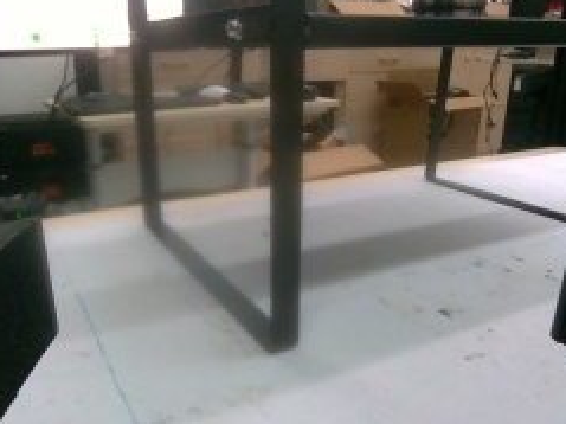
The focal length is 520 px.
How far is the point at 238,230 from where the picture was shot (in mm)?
398

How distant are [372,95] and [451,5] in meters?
2.780

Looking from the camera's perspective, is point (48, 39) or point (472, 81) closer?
point (48, 39)

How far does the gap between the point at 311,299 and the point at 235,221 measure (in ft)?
0.471

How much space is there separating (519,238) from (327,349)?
0.713 feet

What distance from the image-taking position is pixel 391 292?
0.992ft

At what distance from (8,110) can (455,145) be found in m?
2.533

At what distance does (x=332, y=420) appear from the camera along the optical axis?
19.7 cm

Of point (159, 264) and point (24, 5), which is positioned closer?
point (159, 264)

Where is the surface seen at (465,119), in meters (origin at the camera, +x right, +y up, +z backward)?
(0.978, 0.498, -2.840)

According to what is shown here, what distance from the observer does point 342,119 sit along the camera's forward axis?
2.969 metres

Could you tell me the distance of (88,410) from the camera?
197 millimetres

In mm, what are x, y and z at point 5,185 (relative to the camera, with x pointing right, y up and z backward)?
(-1382, 130, -2475)

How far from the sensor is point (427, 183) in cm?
53.7

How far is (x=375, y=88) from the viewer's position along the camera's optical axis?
296.6 cm

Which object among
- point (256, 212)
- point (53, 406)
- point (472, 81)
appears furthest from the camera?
point (472, 81)

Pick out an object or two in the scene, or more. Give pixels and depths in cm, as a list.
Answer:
- stand (283,148): 20.5 cm

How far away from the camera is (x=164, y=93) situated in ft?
1.237
